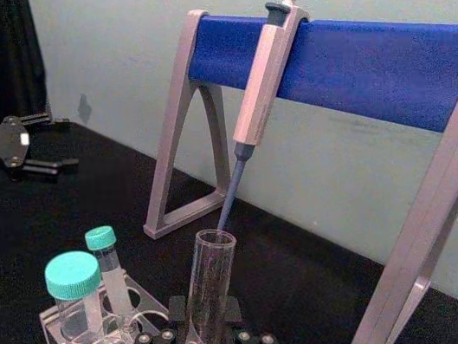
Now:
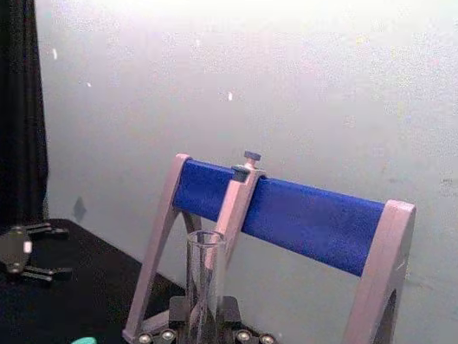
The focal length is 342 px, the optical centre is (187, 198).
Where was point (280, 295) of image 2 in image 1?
[315, 177]
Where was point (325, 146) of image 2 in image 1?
out of view
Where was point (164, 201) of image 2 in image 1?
[177, 75]
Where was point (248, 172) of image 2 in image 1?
[288, 11]
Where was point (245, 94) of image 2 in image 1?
out of view
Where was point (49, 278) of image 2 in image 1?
[54, 171]
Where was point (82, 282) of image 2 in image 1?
[96, 181]
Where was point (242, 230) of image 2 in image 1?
[278, 94]
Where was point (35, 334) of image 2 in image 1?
[53, 234]
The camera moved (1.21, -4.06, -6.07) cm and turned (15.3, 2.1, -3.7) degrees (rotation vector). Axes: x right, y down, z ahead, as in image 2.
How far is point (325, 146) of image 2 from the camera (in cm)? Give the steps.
In image 1: out of view, so can't triangulate
Estimated depth ≈ 44.2 cm
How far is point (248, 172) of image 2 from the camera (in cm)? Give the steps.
In image 1: (288, 11)
Lens distortion: small
Without the rotation = (288, 11) rotated by (-15.3, -2.1, 3.7) degrees = (273, 123)
Disparity in y = 123 − 172 = -49 px
Pixels from centre = 123 − 198 = -75 px
Depth = (focal length × move down − pixels from centre × move ahead) ÷ disparity = (342 × (-4.06) − (-75) × (-6.07)) ÷ (-49) = (-1388.52 − 455.25) ÷ (-49) = -1843.77 ÷ (-49) = 37.6 cm
